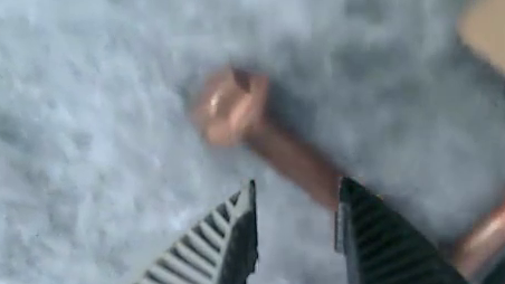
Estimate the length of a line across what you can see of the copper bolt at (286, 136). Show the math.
Actual size ≈ 3.8 cm
Edge pixels: (203, 90), (338, 166)
Size in pixels = √((338 - 203)² + (166 - 90)²) = 155 px
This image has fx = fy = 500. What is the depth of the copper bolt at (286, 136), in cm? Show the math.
Distance from the camera = focal length × actual size / size in pixels = 500 × 3.8 / 155 = 12.3 cm
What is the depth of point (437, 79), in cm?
11.5
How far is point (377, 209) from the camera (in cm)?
11.6
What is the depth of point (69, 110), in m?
0.123
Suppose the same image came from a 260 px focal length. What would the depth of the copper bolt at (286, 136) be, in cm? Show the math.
Distance from the camera = focal length × actual size / size in pixels = 260 × 3.8 / 155 = 6.4 cm
